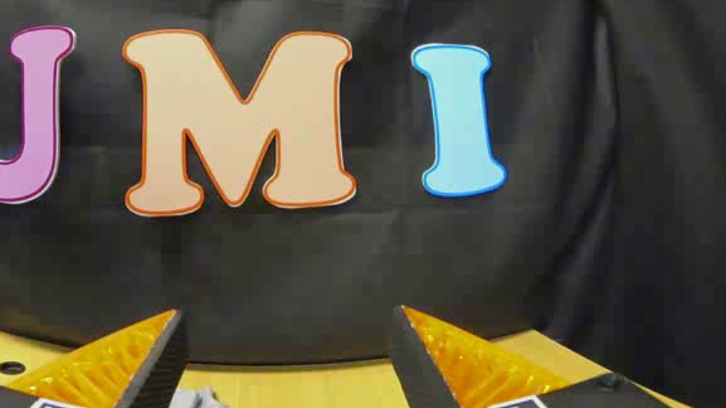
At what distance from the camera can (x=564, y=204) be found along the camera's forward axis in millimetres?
823

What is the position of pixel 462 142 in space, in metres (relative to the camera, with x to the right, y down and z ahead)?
(0.194, -0.127, 0.754)

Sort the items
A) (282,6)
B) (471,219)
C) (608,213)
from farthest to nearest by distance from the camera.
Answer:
(608,213), (471,219), (282,6)

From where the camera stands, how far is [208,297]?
24.81 inches

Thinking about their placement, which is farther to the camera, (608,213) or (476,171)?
(608,213)

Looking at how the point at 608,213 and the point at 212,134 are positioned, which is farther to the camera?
the point at 608,213

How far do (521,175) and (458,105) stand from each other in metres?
0.211

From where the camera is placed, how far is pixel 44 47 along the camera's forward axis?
46.8 centimetres

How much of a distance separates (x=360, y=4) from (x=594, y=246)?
80.5 centimetres

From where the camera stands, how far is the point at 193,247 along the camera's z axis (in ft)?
2.008

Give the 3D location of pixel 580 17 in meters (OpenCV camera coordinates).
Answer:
(0.626, -0.532, 0.879)

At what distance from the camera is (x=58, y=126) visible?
508 millimetres

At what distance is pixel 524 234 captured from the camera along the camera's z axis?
78.2 cm

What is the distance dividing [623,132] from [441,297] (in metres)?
0.667

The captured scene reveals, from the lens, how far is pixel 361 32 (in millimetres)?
692

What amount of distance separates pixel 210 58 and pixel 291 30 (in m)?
0.157

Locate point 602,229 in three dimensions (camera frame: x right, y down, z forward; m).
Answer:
(0.586, 0.094, 0.864)

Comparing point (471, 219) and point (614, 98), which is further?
point (614, 98)

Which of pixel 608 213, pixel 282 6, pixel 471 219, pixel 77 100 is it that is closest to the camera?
pixel 77 100

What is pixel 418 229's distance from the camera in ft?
2.361

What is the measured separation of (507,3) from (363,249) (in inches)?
28.72

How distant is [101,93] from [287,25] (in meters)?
0.352

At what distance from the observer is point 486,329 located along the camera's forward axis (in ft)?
2.559
